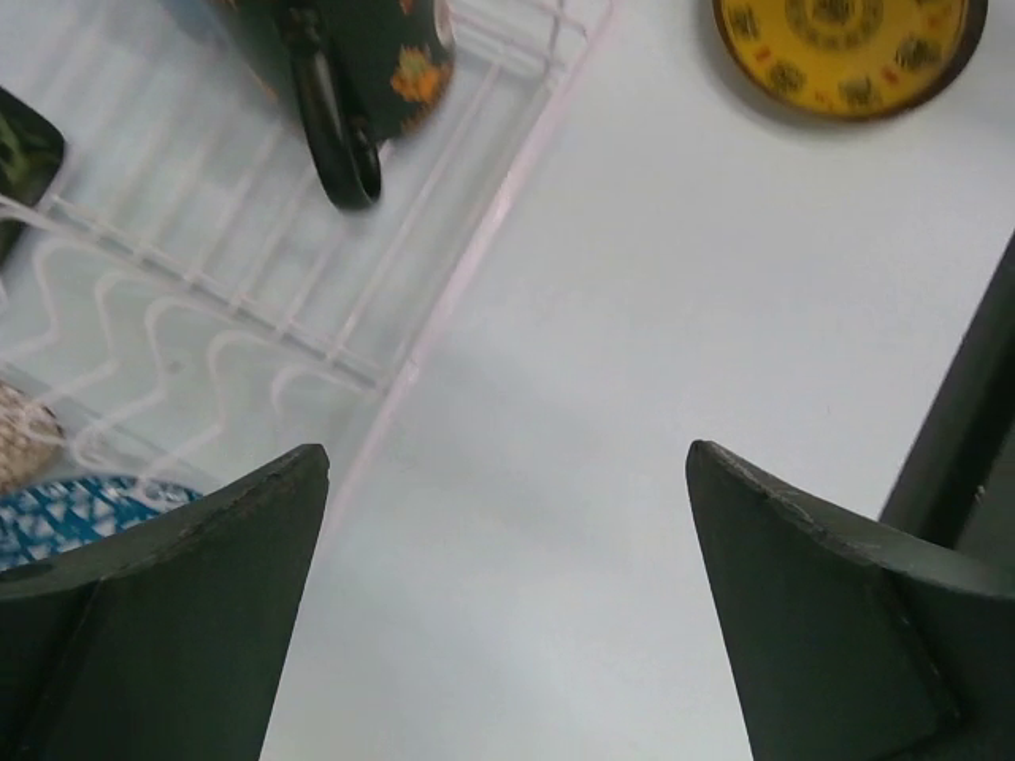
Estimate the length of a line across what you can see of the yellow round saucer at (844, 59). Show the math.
Physical span ≈ 12.7 cm
Edges: (736, 59), (968, 59)
Span in the image = 968 - 736 = 232 px
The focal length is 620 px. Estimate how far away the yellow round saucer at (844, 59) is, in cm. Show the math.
Depth = focal length × physical span / span in the image = 620 × 12.7 / 232 = 33.9 cm
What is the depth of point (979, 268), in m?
0.34
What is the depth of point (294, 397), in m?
0.34
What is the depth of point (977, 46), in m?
0.35
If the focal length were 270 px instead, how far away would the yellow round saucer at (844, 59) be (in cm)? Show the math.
Depth = focal length × physical span / span in the image = 270 × 12.7 / 232 = 14.8 cm
